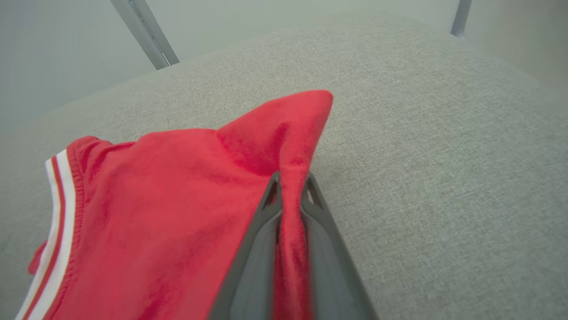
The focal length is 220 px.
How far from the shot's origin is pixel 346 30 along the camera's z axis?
31.1cm

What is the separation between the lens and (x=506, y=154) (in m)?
0.141

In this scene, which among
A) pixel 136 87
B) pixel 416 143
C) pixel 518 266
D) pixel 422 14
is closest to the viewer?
pixel 518 266

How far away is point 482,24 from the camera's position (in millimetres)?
789

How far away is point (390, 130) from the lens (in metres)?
0.173

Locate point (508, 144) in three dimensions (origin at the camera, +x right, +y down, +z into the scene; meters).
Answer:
(0.157, -0.010, 0.146)

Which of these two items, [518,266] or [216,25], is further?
[216,25]

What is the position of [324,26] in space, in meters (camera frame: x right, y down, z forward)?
(0.065, -0.210, 0.342)

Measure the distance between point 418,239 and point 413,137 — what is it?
0.079 meters

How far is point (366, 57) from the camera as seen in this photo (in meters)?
0.251

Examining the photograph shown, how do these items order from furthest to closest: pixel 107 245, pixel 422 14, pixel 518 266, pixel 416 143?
1. pixel 422 14
2. pixel 416 143
3. pixel 107 245
4. pixel 518 266

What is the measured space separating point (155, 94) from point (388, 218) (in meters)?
0.302

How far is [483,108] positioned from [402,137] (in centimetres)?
7.4

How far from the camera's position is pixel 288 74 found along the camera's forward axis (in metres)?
0.252

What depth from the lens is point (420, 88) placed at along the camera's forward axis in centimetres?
20.0

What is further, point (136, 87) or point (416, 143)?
point (136, 87)

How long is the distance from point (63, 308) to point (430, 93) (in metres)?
0.305

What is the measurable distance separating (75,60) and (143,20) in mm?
223

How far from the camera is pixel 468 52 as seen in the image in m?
0.230

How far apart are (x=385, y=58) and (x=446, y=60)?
0.061m

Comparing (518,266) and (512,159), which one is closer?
(518,266)

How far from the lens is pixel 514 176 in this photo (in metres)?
0.131

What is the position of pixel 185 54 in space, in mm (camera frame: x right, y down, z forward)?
(-292, -313, 651)
